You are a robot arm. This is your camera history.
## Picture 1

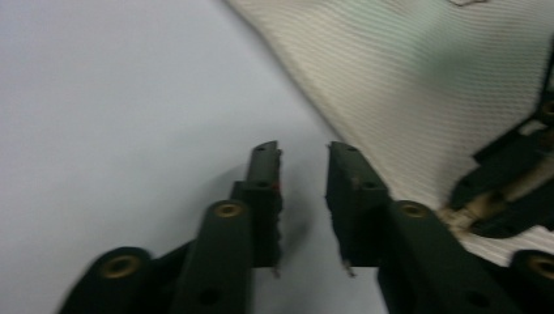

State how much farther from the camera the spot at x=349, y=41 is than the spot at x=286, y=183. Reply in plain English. 36 millimetres.
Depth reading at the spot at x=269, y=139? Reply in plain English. Around 139 millimetres.
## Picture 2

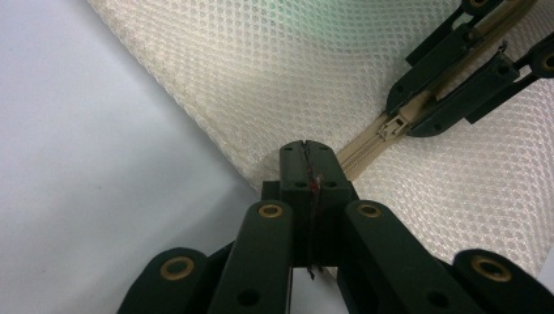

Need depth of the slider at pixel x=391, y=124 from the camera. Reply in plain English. It's about 122 millimetres away.
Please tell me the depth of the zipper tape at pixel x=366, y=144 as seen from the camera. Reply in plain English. Somewhere near 122 millimetres.
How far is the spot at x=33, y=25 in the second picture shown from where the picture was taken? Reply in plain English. Approximately 125 millimetres.
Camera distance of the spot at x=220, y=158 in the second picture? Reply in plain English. Estimated at 116 millimetres.
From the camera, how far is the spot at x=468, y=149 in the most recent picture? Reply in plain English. Approximately 129 millimetres.
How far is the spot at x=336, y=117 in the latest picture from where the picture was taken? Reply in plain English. 126 millimetres from the camera.
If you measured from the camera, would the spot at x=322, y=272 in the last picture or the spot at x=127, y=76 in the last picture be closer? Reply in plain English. The spot at x=322, y=272 in the last picture, I think.
